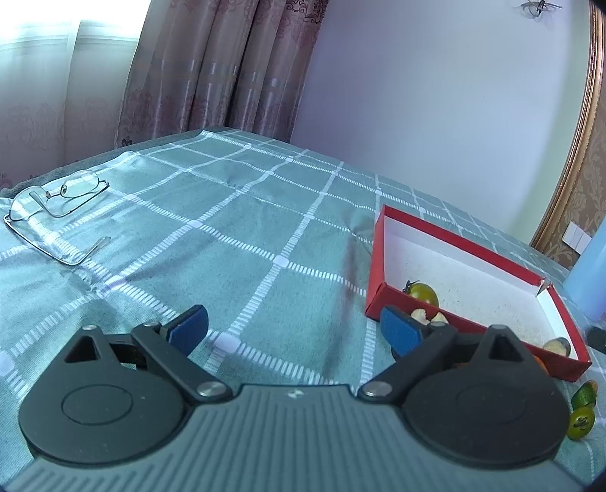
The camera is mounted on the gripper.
[INFO] camera range to point (343,50): 1058 millimeters.
[INFO] more distant of point (158,125) / point (347,220): Point (158,125).
[INFO] point (285,189) distance from lens: 396 millimeters.
